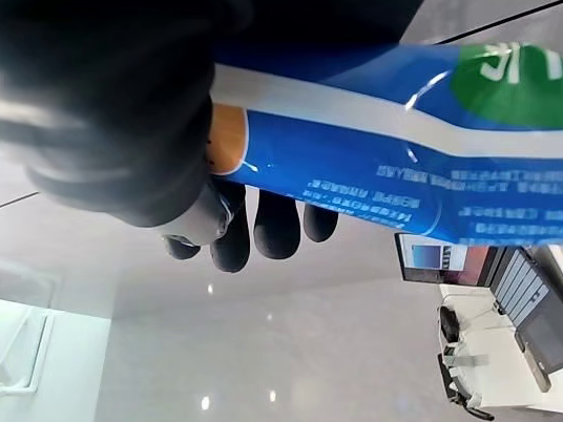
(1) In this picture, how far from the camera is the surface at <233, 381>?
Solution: 4.4 ft.
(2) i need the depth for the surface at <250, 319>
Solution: 4.6 ft.
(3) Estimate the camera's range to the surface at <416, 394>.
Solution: 3.8 ft.
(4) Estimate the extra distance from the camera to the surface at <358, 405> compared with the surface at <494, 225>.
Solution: 3.7 ft.
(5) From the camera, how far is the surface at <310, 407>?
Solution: 4.1 ft.
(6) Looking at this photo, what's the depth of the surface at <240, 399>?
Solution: 4.3 ft.
